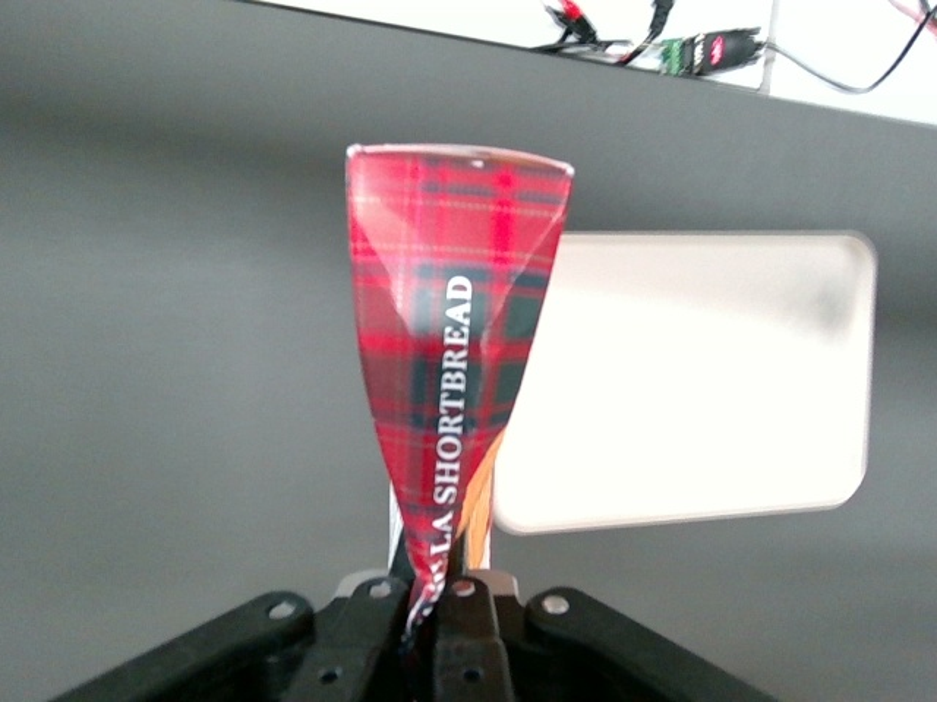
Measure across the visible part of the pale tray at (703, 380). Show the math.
True size ≈ 27.2 cm
Opposite edges: (684, 521), (686, 234)
Size in the image = √((686 - 684)² + (521 - 234)²) = 287 px
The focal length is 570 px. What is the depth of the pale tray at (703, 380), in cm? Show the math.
Depth = focal length · true size / size in the image = 570 · 27.2 / 287 = 54.0 cm
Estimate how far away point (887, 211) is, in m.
0.55
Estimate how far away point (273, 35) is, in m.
0.45
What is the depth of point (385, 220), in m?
0.09
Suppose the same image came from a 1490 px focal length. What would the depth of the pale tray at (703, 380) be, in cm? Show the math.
Depth = focal length · true size / size in the image = 1490 · 27.2 / 287 = 141.2 cm
